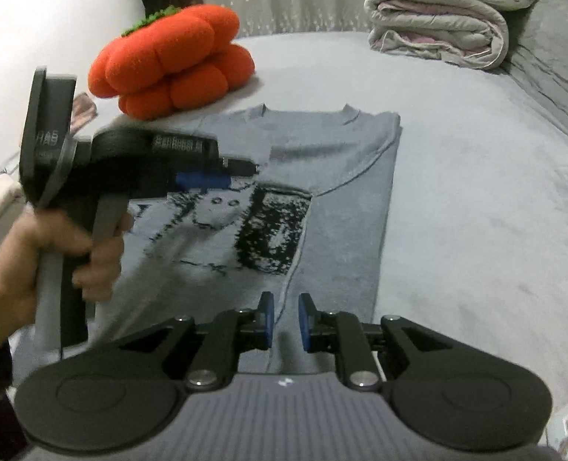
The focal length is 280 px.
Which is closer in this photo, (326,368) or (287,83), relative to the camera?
(326,368)

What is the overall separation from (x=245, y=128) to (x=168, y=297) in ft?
0.937

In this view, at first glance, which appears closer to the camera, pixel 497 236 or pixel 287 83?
pixel 497 236

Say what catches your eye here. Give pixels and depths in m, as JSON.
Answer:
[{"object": "folded grey-and-pink quilt", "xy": [440, 26], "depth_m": 0.558}, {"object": "grey bedsheet", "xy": [477, 207], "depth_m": 0.232}, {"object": "orange pumpkin-shaped cushion", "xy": [169, 56], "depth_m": 0.390}, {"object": "grey-blue T-shirt", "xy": [340, 193], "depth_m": 0.267}]

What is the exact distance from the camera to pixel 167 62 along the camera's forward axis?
0.400m

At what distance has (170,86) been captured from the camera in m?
0.472

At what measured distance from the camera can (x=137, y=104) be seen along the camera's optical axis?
0.480 meters

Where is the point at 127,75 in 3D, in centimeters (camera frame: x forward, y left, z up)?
(38.4, 28.5, 28.3)

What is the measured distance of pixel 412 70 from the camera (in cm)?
55.7

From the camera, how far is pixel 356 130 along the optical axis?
348 millimetres

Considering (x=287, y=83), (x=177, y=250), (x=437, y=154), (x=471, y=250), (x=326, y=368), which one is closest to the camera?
(x=326, y=368)

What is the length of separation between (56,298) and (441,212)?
325 millimetres

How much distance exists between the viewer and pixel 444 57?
61.4 centimetres

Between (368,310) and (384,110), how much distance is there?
1.138 feet

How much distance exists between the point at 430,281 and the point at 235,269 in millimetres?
158

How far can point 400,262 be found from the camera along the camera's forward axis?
20.8cm

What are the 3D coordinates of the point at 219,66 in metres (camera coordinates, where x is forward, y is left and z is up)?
(0.498, 0.136, 0.348)

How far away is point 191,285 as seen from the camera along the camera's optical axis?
0.721 ft
